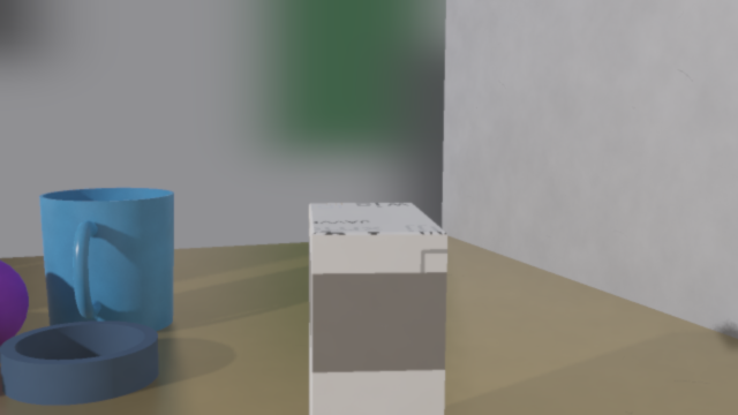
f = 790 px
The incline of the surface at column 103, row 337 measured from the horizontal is 90°.
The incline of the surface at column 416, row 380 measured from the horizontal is 90°.
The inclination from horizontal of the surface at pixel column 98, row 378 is 90°.
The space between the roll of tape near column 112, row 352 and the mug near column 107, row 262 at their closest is 1.3 cm.
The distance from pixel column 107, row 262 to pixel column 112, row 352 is 7.0 cm.
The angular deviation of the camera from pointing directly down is 83°.
